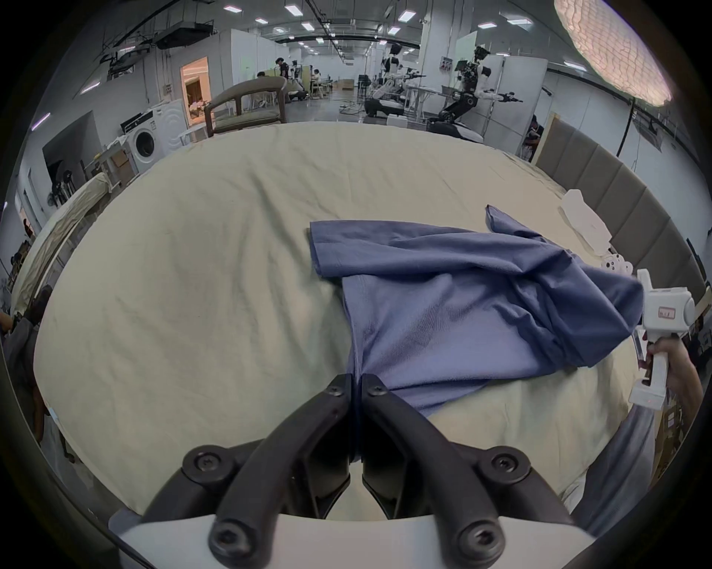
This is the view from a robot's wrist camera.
<question>What distance separates the surface at (253, 329) from the camera (cm)? Number only.</question>
<answer>17.8</answer>
<question>From where the camera stands, is the point near (462, 308) or the surface at (466, 166) closer?</question>
<answer>point near (462, 308)</answer>
<question>What's farther from the viewpoint: the surface at (498, 421) or the surface at (232, 253)?</question>
<answer>surface at (232, 253)</answer>
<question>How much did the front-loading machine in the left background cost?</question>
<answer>The photo can't tell us what it cost.</answer>
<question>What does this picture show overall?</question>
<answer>A black-fingered gripper holds the edge of a blue-purple cloth on a cream-covered surface, with another handheld device at the right and a large, busy workspace behind.</answer>
<question>Could you work out the distance between the surface at (232, 253) and the point near (462, 308) (cm)? Number only.</question>
<answer>26.8</answer>
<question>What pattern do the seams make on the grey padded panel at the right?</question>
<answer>They divide it into a row of upright, parallel sections.</answer>
